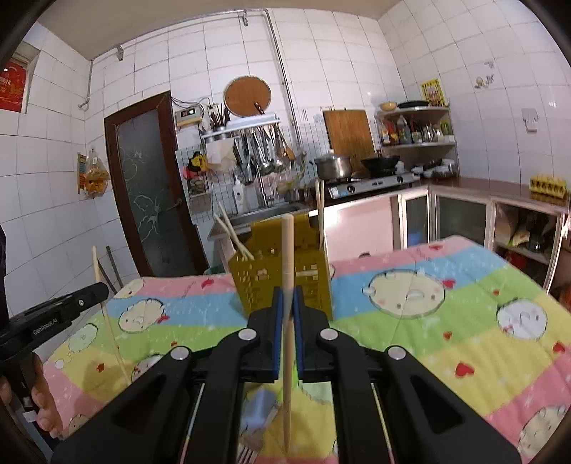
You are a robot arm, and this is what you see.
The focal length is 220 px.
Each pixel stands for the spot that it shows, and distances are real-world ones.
(1) What's the distance between point (378, 290) and point (284, 179)? Tell me briefly.
Solution: About 1.39 m, straight-line.
(2) closest to cam between point (276, 82) and point (378, 290)? Tell me briefly.
Solution: I'd say point (378, 290).
(3) Tell me if point (460, 147) is nearer to the camera than 0.7 m. Answer yes or no.
Solution: no
(4) What depth would a depth sensor at the camera report for point (284, 179)? Tell me briefly.
Solution: Estimated at 1.65 m.
(5) Judging from the image, how far is point (267, 124) from point (276, 82)? Tell me briefly.
Solution: About 0.41 m.
